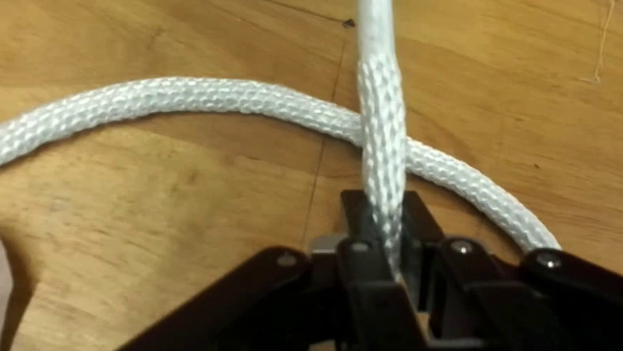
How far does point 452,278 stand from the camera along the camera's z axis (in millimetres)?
118

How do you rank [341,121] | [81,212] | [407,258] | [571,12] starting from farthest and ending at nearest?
[571,12], [341,121], [81,212], [407,258]

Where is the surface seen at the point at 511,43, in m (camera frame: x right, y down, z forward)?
(0.098, -0.065, 0.255)

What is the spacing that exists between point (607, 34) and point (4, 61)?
0.28 meters

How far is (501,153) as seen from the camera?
0.24m

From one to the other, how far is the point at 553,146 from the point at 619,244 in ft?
0.17

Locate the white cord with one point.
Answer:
[380,68]

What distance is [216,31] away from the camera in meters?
0.22

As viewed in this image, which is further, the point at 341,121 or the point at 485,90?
the point at 485,90

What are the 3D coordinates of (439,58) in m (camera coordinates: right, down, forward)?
(0.060, -0.055, 0.244)

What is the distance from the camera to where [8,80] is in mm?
200

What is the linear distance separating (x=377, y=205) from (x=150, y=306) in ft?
0.31

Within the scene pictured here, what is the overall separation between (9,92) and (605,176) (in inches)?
10.37

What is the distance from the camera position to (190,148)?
0.687 ft

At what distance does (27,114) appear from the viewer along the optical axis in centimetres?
19.2

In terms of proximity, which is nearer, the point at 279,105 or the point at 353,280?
the point at 353,280

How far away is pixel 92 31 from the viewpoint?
21.2 cm

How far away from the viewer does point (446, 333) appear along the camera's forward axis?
0.424ft
